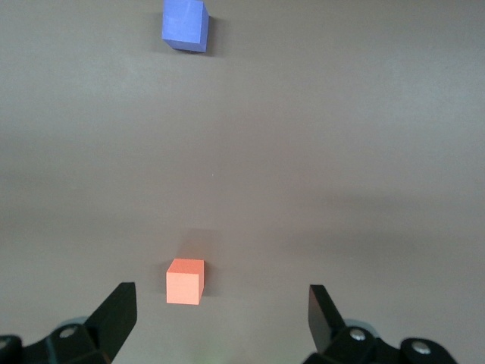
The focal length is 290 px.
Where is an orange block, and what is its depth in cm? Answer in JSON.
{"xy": [186, 281], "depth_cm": 53.3}
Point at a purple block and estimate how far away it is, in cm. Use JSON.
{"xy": [183, 25], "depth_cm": 44.1}
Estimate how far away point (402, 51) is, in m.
0.500
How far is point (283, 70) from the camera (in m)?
0.511
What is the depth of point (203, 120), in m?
0.530
